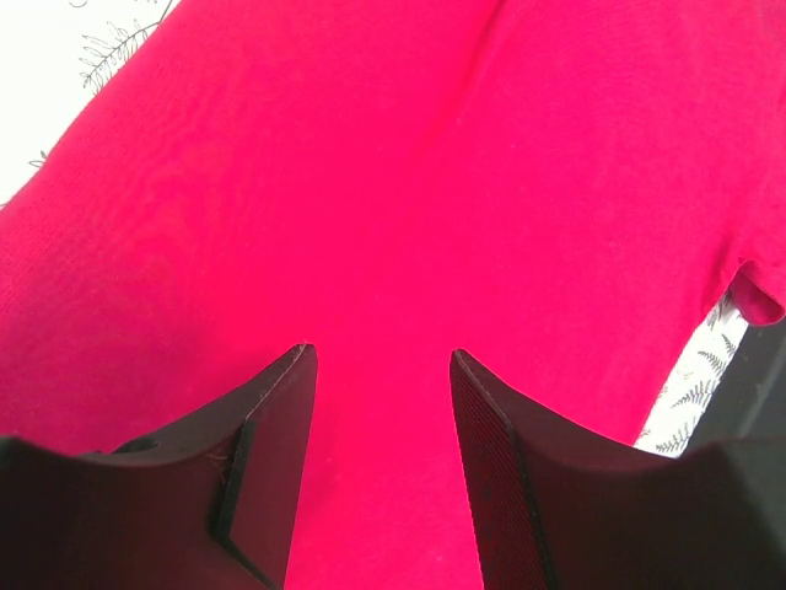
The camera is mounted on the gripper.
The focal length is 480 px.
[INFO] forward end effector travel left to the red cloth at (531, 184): 12.5 cm.
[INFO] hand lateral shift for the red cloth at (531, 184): Right by 7.8 cm.
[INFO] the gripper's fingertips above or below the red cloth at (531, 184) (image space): Below.
